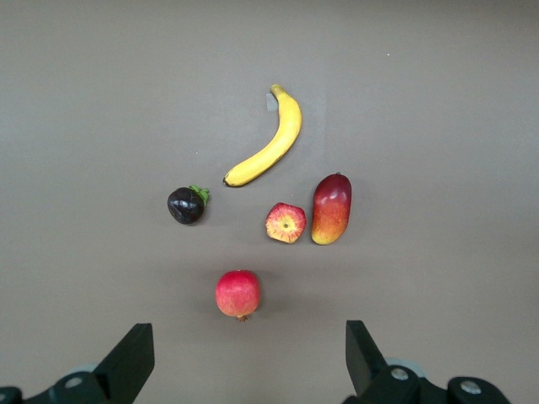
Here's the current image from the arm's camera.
The forward offset of the banana from the gripper's fingertips along the gripper's pointing direction is 38.7cm.
Getting the TCP in line with the banana takes 2.5cm left and 9.1cm up.
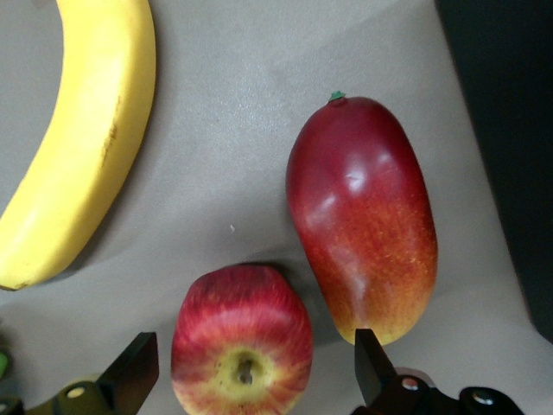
Getting the TCP in line with the banana takes 8.6cm left and 7.3cm up.
